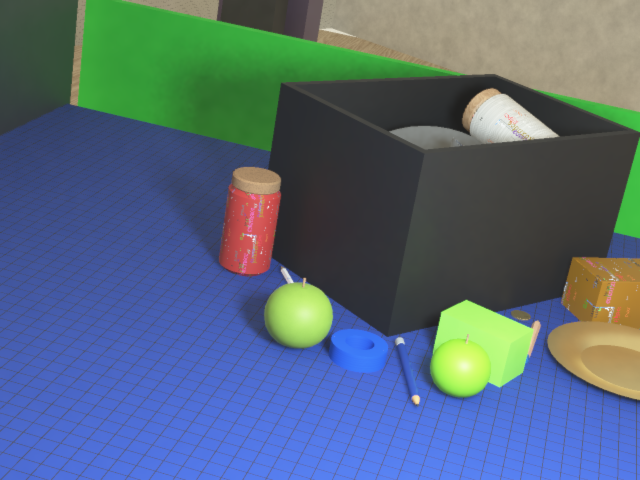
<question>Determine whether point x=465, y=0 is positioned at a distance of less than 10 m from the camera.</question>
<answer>Yes.</answer>
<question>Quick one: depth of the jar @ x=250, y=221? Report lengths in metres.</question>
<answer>1.35</answer>
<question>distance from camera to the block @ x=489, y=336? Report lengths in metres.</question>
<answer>1.21</answer>
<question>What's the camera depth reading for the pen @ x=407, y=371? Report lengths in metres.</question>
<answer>1.20</answer>
